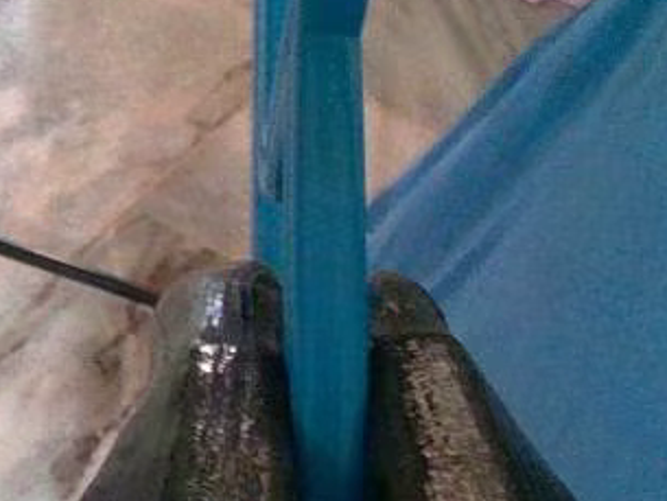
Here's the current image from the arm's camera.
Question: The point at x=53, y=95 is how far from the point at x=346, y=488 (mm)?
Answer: 964 mm.

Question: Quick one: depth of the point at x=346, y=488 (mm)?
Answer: 66 mm.

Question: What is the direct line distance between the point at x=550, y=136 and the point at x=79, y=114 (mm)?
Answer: 787 mm.

